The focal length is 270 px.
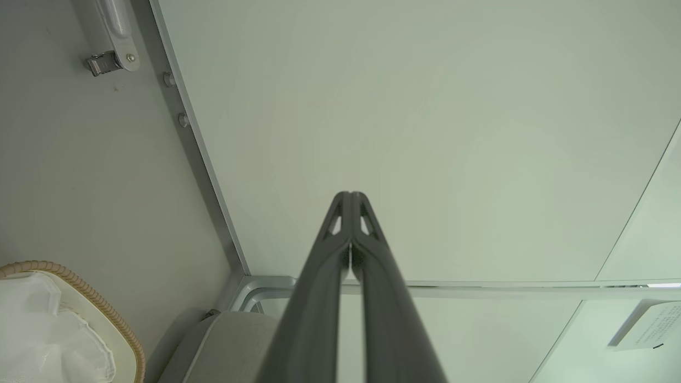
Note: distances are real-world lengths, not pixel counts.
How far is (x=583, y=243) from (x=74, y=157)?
111.2 centimetres

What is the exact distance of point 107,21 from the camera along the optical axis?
1.307ft

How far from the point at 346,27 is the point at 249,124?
0.291 metres

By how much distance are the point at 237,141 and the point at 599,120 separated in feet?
2.511

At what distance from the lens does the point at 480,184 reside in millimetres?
633

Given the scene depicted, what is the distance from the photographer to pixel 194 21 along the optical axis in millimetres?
503

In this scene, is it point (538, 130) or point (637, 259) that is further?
point (637, 259)

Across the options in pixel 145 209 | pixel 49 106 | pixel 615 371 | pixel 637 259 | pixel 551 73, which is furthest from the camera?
pixel 615 371

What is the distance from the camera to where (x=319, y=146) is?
629mm

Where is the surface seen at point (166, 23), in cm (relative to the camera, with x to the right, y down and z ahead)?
(-33.9, -32.7, 50.9)

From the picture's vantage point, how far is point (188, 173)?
0.704 meters

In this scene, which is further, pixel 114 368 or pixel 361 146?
pixel 361 146

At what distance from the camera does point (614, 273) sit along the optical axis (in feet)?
2.408

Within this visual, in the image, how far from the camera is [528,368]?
1.051 m

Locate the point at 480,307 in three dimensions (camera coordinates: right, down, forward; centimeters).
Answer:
(45.6, 38.0, 88.3)

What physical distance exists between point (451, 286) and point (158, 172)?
0.860 metres

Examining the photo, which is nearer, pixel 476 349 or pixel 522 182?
pixel 522 182

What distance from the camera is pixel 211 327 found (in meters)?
0.629

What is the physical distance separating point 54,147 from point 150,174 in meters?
0.193

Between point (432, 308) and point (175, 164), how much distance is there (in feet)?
2.901

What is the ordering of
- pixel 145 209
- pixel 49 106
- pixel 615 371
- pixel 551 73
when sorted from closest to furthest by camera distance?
pixel 49 106 < pixel 551 73 < pixel 145 209 < pixel 615 371

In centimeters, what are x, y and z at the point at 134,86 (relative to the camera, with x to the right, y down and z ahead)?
(-41.6, -21.2, 53.5)

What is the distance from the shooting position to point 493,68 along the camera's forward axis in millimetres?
492
